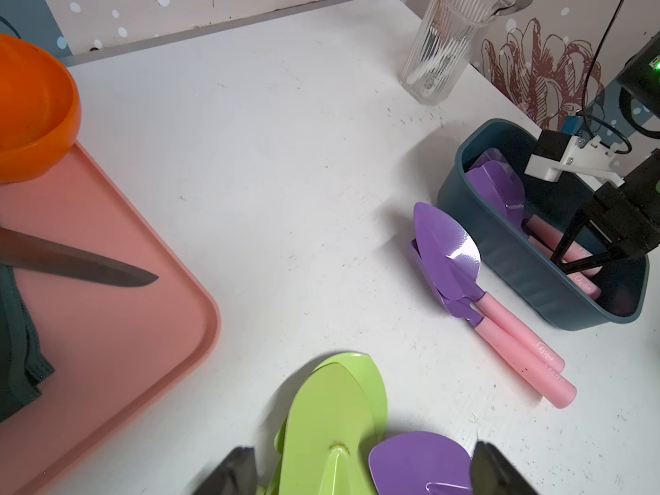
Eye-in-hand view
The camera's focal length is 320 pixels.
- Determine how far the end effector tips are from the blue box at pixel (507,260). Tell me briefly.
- Around 29.7 cm, I'd say.
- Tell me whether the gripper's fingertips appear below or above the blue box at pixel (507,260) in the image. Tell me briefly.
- In the image, the gripper's fingertips are below the blue box at pixel (507,260).
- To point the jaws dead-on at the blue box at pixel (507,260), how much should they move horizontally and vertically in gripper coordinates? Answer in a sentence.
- Go 15.3 cm right and 5.1 cm down.
